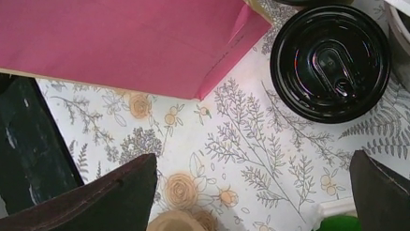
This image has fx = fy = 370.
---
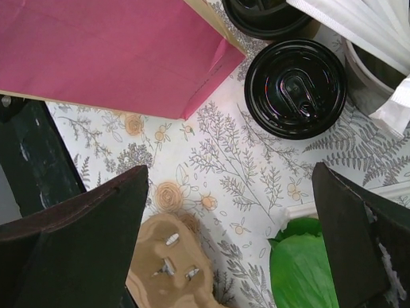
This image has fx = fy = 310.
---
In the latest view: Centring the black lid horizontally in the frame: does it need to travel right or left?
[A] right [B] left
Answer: B
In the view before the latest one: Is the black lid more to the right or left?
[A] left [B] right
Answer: B
